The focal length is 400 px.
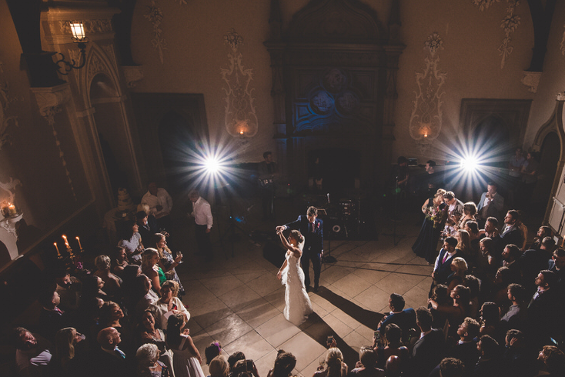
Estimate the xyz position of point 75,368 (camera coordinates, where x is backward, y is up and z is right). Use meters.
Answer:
(-3.98, -1.67, -1.86)

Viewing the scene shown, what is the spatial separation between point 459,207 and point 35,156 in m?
6.75

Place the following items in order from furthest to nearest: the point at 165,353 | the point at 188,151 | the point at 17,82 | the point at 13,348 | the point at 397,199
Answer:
the point at 188,151 > the point at 397,199 > the point at 17,82 > the point at 13,348 > the point at 165,353

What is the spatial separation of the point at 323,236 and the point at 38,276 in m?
4.62

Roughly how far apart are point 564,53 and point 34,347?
31.8 feet

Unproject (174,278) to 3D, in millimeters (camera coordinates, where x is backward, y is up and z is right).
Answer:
(-6151, -1333, -1525)

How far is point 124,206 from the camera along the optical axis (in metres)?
7.82

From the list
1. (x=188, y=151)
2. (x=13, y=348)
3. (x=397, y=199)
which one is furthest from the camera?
(x=188, y=151)

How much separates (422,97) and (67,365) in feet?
27.3

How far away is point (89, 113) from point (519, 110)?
921 centimetres

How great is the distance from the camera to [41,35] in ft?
23.4

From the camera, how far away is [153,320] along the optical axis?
4359 mm

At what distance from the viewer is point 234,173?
10.2 metres

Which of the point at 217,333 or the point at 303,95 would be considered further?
the point at 303,95

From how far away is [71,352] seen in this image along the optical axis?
405 centimetres

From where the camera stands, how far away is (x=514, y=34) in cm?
830

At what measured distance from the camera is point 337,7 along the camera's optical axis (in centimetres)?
871

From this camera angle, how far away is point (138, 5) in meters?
9.27

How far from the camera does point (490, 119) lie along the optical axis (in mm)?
9120

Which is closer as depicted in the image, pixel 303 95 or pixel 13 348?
pixel 13 348

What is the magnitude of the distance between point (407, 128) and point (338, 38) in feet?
8.65

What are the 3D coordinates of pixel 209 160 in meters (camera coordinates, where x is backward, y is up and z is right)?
(-10.28, 0.67, -1.68)
